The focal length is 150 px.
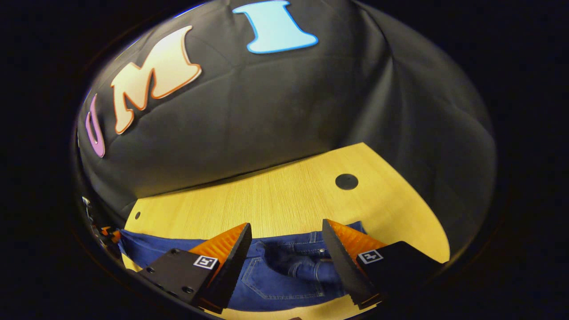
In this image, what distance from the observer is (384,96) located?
0.342 m

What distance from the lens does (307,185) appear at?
0.334 meters

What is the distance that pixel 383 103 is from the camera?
0.356 meters

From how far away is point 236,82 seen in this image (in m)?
0.257

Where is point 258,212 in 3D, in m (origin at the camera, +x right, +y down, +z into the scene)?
(-0.056, 0.121, 0.300)

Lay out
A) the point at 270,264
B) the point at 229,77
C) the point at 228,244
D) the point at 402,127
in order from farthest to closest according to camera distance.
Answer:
1. the point at 402,127
2. the point at 229,77
3. the point at 270,264
4. the point at 228,244

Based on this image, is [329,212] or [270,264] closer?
[270,264]

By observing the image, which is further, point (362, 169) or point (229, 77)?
point (362, 169)

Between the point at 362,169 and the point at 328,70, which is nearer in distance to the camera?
the point at 328,70

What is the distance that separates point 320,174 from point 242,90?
293mm

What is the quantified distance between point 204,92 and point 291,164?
1.043ft

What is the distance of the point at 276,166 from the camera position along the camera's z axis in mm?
416

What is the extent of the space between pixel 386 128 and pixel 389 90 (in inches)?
6.39

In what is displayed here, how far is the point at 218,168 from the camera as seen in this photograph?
0.380 m

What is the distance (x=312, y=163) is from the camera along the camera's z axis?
39.4 centimetres

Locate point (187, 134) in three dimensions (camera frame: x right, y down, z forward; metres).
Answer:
(-0.249, -0.087, 0.304)

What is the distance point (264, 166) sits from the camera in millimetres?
404

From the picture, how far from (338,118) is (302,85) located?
0.145m

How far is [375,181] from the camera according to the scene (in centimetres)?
29.0

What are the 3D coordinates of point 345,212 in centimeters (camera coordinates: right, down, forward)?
(12.0, 10.9, 25.2)

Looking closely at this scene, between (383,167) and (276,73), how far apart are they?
1.216 feet

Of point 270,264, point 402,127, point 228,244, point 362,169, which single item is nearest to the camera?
point 228,244

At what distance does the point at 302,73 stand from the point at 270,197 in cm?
33.7
